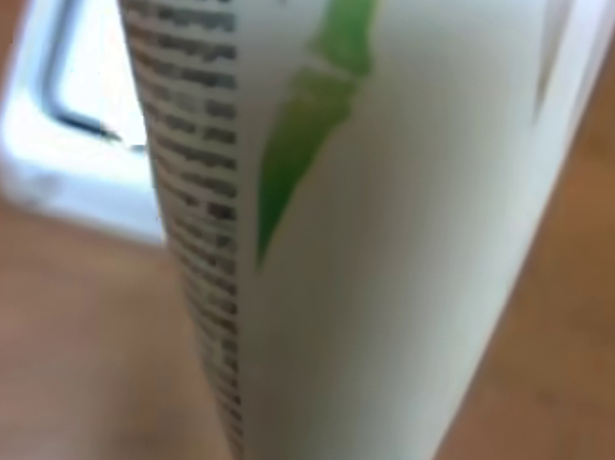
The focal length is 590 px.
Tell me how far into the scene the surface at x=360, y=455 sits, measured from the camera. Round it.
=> 7cm
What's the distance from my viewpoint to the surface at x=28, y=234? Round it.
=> 30cm
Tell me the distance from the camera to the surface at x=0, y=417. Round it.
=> 28cm
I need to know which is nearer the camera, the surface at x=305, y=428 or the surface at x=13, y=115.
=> The surface at x=305, y=428
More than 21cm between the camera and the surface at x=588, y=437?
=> Yep
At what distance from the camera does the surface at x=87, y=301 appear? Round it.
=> 30cm
